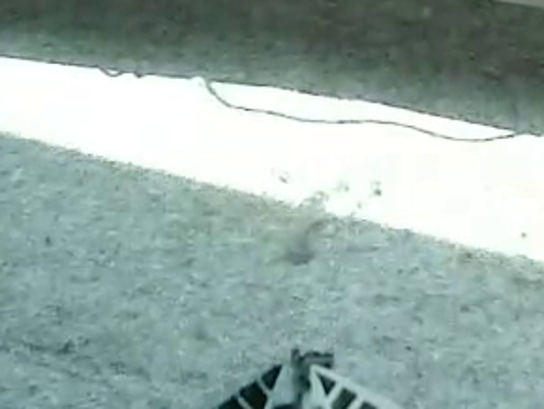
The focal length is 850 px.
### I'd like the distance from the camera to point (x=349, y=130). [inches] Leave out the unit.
15.4

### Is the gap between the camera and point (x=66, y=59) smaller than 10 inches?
no

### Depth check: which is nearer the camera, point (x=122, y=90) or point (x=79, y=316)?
point (x=79, y=316)

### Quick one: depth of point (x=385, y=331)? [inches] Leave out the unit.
12.0

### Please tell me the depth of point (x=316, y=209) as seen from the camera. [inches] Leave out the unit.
13.9

